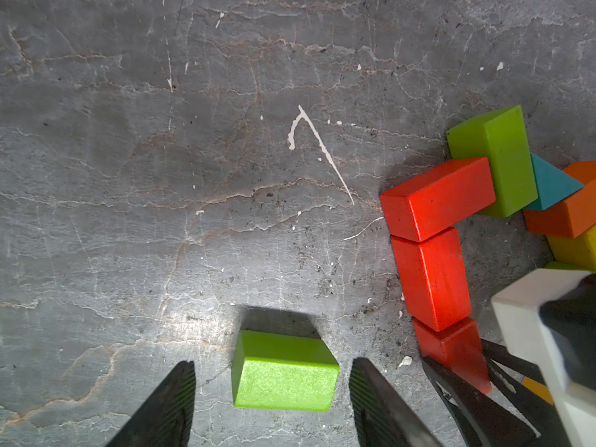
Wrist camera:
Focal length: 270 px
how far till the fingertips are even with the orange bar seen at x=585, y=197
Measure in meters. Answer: About 0.114 meters, forward only.
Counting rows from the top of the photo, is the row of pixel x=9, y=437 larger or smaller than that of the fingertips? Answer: The row number is larger for pixel x=9, y=437.
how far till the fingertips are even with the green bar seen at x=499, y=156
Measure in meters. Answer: About 0.105 meters, forward only.
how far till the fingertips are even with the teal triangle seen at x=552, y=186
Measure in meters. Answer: About 0.109 meters, forward only.
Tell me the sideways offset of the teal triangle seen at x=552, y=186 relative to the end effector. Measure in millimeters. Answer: Maybe 187 millimeters right.
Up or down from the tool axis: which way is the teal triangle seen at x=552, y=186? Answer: It's up.
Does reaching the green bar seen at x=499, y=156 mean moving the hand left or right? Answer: I'd say right.
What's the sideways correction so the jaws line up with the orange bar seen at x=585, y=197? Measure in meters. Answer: That's 0.220 meters right.
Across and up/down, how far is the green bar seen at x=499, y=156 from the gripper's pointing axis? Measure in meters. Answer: You'd move 0.141 meters right and 0.052 meters up.
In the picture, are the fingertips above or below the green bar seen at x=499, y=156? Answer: In the picture, the fingertips are below the green bar seen at x=499, y=156.
